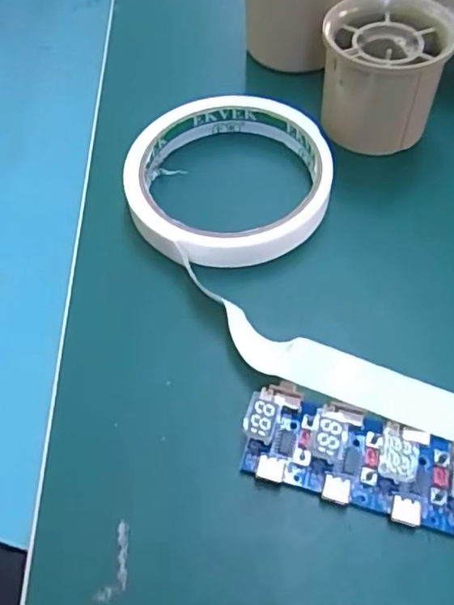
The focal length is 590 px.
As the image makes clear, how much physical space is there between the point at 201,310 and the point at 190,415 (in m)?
0.044

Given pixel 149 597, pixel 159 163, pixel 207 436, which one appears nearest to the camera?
pixel 149 597

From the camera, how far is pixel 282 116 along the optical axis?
276 mm

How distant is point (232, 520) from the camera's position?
7.98 inches

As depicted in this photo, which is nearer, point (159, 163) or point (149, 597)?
point (149, 597)

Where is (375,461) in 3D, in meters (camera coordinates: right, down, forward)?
(0.048, 0.051, 0.203)

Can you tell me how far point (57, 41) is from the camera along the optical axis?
1458 millimetres

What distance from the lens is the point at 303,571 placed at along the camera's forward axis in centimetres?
19.2

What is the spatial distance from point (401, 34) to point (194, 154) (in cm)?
11.1

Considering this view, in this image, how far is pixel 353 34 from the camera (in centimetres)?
26.1

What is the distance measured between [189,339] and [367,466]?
78mm

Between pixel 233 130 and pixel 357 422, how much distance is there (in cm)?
15.7

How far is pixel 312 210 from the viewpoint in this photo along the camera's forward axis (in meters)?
0.247

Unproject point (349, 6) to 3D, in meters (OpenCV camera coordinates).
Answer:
(0.057, -0.137, 0.265)

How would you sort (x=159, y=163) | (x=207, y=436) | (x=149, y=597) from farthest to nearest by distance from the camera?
(x=159, y=163) > (x=207, y=436) > (x=149, y=597)

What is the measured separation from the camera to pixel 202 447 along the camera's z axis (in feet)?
0.701

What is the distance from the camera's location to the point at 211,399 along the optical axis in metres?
0.222

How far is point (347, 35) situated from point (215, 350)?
0.156 metres

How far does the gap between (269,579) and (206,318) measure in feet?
0.308

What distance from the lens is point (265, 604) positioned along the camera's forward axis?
7.34 inches

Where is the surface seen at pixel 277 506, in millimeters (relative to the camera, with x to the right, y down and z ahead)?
(16, 67, 206)

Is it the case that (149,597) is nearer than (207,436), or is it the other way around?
(149,597)
